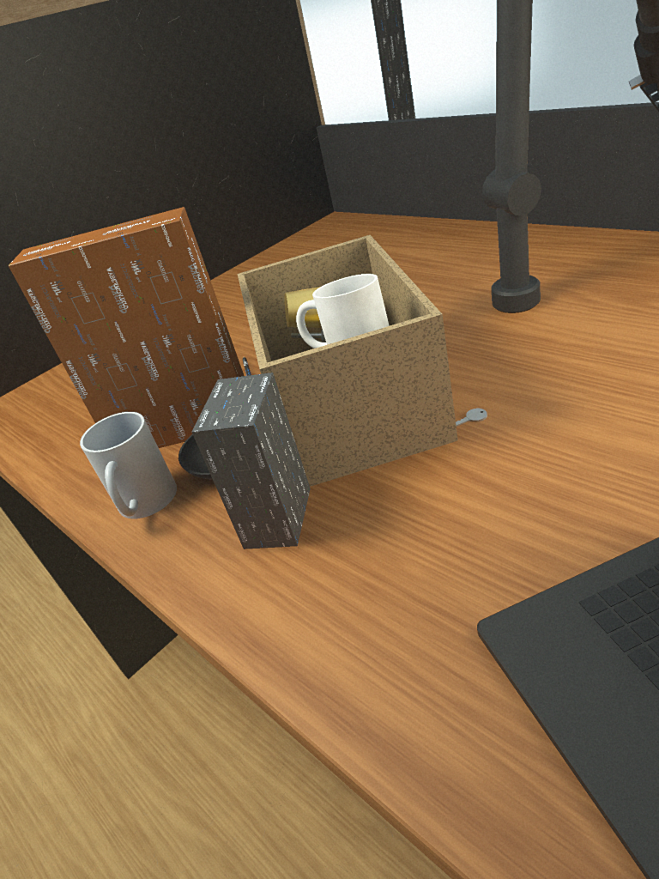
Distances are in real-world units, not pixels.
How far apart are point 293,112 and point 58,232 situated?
630mm

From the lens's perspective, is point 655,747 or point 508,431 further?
point 508,431

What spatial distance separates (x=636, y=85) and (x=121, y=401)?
2.739 ft

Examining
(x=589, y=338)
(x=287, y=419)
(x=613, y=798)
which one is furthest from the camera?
(x=589, y=338)

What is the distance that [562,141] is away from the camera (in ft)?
3.618

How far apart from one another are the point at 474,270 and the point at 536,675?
0.813m

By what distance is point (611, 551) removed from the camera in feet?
1.861

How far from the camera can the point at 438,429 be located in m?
0.728

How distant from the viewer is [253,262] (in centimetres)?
142.1

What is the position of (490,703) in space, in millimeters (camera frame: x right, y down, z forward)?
(126, 206, 480)

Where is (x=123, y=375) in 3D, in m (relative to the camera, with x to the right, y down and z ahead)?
(-0.271, -0.084, 0.806)

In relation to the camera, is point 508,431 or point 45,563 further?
point 45,563

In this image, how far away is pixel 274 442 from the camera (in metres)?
0.619

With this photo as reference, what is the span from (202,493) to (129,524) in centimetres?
9.7

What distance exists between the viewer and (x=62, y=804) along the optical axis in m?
1.329

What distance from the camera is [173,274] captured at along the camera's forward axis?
28.97 inches

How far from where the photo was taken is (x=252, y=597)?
0.620 meters
